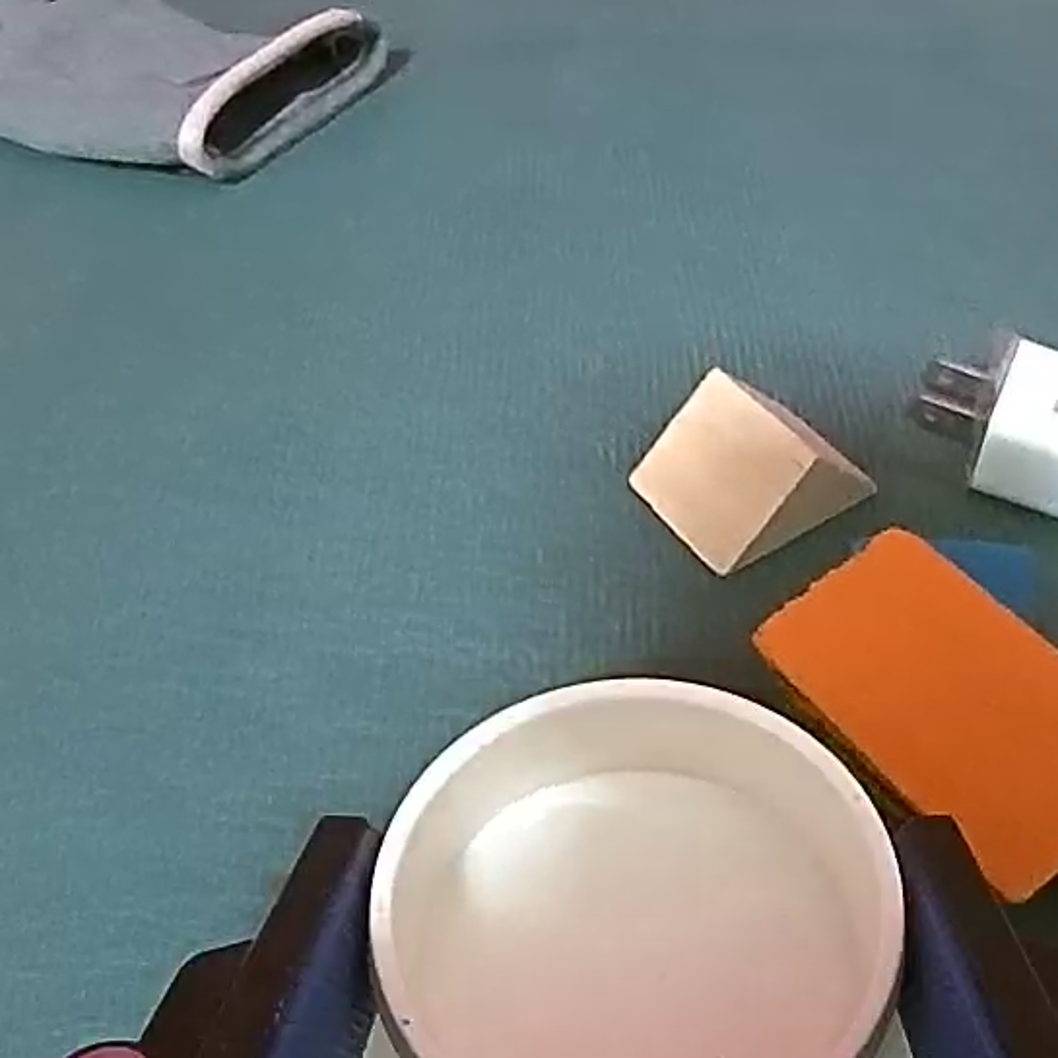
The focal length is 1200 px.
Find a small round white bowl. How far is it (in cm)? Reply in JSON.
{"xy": [633, 905], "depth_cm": 10.9}
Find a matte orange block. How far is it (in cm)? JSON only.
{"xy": [925, 676], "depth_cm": 16.0}
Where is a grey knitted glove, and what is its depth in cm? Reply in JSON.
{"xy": [72, 63], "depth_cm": 33.3}
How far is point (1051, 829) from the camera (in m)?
0.141
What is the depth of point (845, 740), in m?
0.163
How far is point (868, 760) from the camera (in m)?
0.159
